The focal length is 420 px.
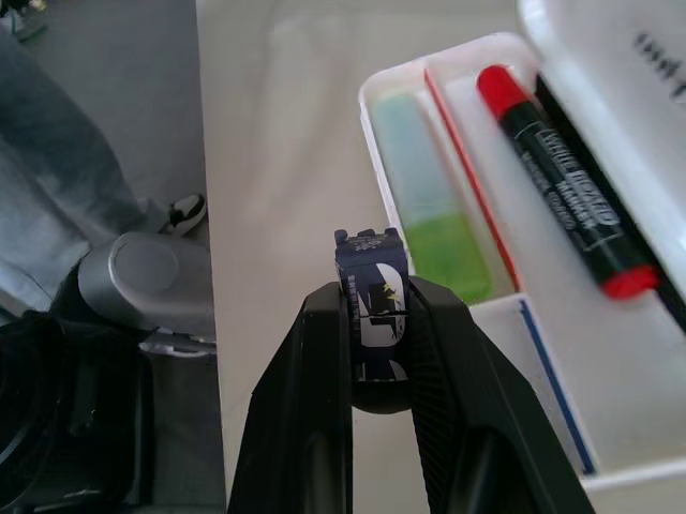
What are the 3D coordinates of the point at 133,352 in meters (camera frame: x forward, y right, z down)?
(0.344, -0.166, 0.079)

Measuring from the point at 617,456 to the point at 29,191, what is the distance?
850 mm

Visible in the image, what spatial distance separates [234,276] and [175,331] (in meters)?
0.216

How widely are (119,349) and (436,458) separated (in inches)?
12.66

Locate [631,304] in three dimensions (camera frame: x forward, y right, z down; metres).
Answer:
(0.158, 0.112, 0.018)

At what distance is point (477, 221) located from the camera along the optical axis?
18.9 centimetres

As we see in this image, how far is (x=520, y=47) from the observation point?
0.729ft

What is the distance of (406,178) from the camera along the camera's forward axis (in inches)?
8.15

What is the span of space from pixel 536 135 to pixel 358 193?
0.274ft

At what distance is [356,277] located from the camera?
88 mm

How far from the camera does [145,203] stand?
973mm

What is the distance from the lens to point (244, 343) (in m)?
0.190

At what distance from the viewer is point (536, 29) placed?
0.720 ft

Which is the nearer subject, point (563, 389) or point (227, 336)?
point (563, 389)

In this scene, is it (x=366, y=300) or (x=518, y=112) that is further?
(x=518, y=112)

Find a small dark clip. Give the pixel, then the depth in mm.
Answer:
(369, 302), 86 mm

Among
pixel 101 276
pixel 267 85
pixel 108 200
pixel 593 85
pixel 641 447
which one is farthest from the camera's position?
pixel 108 200

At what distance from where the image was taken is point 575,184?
167 mm
